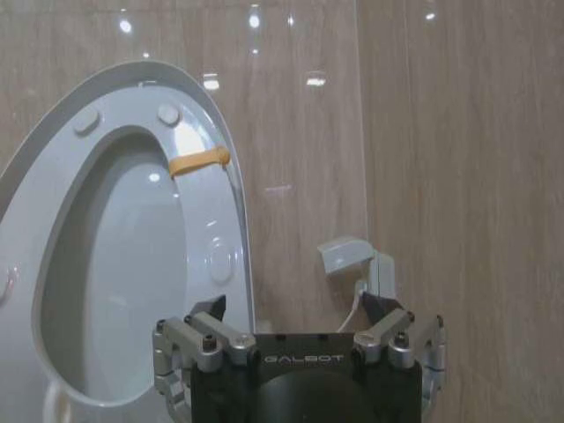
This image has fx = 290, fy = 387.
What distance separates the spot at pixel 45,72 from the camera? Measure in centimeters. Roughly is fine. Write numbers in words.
Seventy-two centimetres
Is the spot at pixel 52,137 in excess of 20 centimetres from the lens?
Yes
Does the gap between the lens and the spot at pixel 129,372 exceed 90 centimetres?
No
